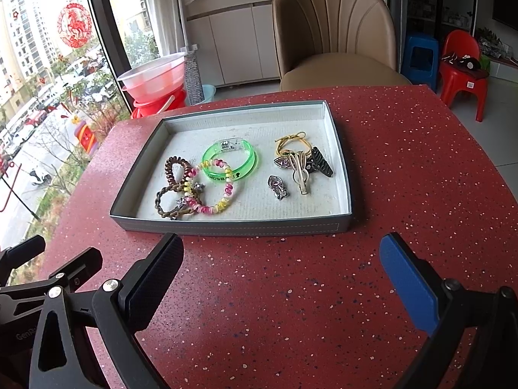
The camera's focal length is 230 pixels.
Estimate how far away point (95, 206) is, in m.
0.293
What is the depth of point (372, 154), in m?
0.311
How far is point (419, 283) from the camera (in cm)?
6.3
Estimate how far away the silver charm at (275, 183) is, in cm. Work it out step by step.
Real span ~ 3.3 cm
Edge pixels: (270, 175), (285, 197)
Apparent span = sqrt((285 - 270)**2 + (197 - 175)**2) = 27 px
Distance from the camera = focal length * real span / apparent span = 230 * 3.3 / 27 = 28.1 cm
